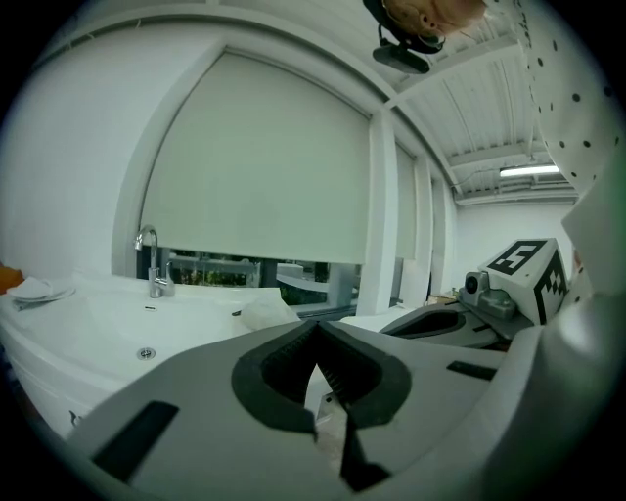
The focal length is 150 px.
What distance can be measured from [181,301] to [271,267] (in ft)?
1.721

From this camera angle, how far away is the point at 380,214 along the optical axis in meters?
1.170

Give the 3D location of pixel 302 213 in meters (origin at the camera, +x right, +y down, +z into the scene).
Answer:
(-0.075, -0.222, 0.931)

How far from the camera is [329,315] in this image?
1286 mm

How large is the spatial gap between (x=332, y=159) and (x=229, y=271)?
132.1 centimetres

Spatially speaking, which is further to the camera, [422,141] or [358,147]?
[422,141]

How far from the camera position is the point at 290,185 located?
2.889ft

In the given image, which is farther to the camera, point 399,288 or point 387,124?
point 399,288

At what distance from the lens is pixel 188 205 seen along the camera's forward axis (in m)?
0.602

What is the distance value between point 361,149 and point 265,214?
1.102 metres

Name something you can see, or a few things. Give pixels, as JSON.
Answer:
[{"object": "basin", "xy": [107, 329]}]

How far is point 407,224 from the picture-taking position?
1.657 metres

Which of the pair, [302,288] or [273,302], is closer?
[273,302]

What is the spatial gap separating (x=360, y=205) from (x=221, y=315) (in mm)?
1197

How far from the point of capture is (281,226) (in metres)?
0.863

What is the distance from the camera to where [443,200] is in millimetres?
2125

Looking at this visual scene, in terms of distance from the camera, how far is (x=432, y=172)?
6.741 ft

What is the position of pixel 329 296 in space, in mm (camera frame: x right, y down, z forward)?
(164, 537, 1605)
